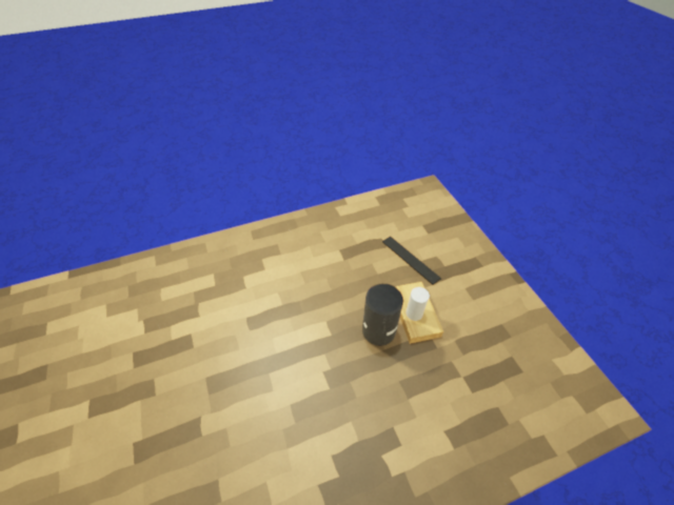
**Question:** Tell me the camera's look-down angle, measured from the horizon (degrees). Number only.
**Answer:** 50

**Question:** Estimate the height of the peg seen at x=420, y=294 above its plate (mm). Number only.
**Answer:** 67

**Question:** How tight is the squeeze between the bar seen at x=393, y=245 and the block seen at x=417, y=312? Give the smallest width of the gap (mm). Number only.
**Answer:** 25

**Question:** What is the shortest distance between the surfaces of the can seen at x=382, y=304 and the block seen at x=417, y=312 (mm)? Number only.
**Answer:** 17

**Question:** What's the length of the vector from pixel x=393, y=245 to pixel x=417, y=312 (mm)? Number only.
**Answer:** 213

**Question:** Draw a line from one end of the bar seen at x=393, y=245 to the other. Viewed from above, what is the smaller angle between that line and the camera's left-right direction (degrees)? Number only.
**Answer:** 51

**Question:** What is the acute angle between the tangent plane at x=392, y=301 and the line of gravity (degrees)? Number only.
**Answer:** 90

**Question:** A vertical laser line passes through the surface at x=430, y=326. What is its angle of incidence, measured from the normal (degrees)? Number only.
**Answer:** 0

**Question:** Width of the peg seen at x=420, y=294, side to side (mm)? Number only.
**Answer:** 33

